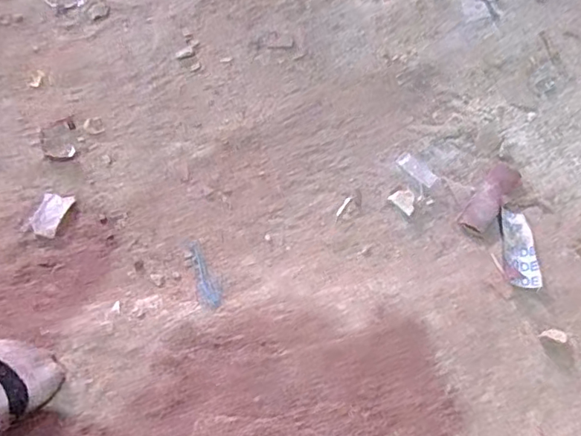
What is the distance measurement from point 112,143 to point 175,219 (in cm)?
12.4

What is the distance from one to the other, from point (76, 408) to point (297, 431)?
21.1 centimetres

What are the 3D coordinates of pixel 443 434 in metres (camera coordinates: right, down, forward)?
(0.147, 0.208, 0.502)

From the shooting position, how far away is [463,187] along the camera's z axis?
2.013 ft

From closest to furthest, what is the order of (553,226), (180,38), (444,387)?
(444,387) < (553,226) < (180,38)

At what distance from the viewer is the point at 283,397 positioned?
0.508 meters

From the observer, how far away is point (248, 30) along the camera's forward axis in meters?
0.687

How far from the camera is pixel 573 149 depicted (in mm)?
641

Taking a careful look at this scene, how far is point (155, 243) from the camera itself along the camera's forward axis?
585 millimetres

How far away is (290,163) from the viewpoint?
2.049ft

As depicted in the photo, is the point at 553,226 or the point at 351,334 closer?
the point at 351,334

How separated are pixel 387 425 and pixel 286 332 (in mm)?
131

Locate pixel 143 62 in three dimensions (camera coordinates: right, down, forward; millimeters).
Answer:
(-185, -195, 666)

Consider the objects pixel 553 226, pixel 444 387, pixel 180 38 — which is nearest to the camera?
pixel 444 387

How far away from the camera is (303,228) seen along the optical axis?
0.594 meters

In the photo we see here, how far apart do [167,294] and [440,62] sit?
0.442 metres

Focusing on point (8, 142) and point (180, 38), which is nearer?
point (8, 142)

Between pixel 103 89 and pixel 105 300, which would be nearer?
pixel 105 300

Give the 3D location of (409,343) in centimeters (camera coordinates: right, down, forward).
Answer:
(12.0, 12.6, 53.0)

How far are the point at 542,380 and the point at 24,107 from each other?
25.71 inches

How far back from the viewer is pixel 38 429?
1.615ft

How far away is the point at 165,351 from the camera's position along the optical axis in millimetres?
526

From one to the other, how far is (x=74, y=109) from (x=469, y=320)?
1.691 ft
